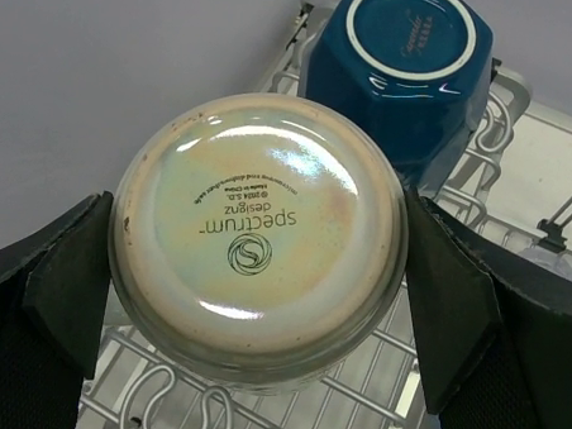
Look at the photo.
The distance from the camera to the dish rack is 0.43 m.
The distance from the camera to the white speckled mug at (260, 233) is 0.13 m.
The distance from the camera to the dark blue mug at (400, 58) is 0.17 m.
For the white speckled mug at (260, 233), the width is 0.08 m.
